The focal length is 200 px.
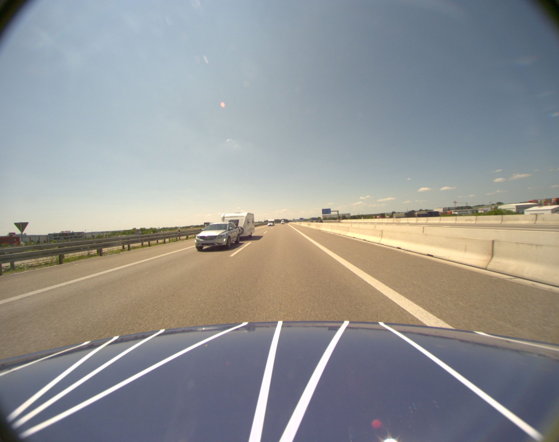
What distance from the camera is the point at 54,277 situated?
6.98 m

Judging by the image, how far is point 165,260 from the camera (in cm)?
937

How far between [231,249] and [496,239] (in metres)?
12.3

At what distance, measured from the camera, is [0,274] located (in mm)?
7251

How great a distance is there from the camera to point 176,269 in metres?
7.35

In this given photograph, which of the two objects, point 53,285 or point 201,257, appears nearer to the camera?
point 53,285

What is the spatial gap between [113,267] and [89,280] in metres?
2.08

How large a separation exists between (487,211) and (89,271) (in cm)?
10586

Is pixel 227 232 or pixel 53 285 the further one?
pixel 227 232

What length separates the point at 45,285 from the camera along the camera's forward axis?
599 centimetres

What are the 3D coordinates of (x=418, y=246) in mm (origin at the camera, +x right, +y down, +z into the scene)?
(5691, 948, 8128)

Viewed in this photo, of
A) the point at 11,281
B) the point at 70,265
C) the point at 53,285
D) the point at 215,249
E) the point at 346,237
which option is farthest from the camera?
the point at 346,237

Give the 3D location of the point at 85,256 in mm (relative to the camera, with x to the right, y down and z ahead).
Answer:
(-10831, 1847, 10873)

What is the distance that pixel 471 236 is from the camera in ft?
27.2

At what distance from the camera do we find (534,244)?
6.20m

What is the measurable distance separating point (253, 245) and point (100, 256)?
8.77m

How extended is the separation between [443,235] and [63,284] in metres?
15.3

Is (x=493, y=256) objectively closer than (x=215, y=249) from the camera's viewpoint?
Yes

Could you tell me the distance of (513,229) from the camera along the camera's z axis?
17443 millimetres

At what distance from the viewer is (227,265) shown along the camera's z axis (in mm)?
7739

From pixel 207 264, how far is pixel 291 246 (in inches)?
230

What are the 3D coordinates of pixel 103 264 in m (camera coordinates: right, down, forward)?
(-8.04, 1.88, 8.90)

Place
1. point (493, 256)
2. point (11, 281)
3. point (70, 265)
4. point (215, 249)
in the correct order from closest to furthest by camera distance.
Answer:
point (493, 256)
point (11, 281)
point (70, 265)
point (215, 249)
